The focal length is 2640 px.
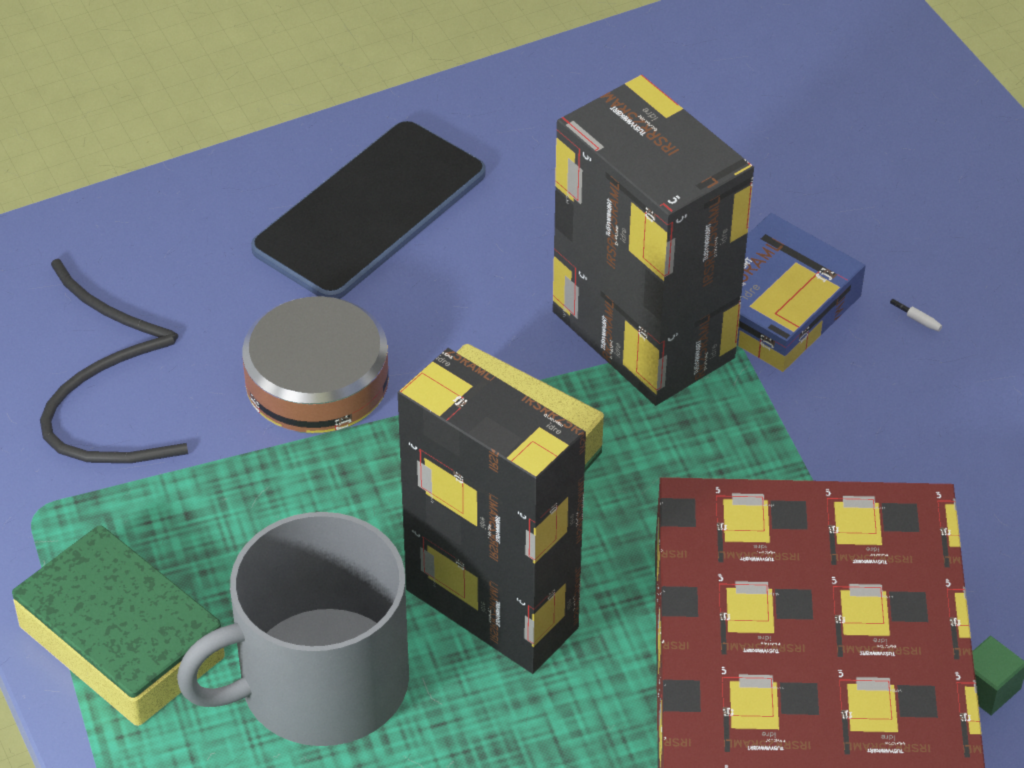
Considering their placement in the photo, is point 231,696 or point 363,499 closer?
point 231,696

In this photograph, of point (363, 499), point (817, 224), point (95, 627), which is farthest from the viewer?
point (817, 224)

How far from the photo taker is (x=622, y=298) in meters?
1.532

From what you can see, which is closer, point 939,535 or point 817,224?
point 939,535

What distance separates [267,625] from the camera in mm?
1443

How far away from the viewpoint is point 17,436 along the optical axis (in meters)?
1.546

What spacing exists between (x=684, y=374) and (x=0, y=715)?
1.036 metres

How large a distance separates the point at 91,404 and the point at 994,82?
63.7 cm

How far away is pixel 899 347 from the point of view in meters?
1.595

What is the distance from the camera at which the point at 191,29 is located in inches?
118.17

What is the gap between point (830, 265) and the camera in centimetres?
160.1

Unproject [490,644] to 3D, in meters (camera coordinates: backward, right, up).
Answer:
(-1.444, -0.012, -0.142)

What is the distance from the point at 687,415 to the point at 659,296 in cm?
9.5

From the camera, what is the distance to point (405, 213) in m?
1.658

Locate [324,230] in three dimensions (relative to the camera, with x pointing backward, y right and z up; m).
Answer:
(-1.648, -0.117, 0.096)

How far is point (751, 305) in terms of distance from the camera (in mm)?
1578

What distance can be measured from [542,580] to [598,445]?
166mm
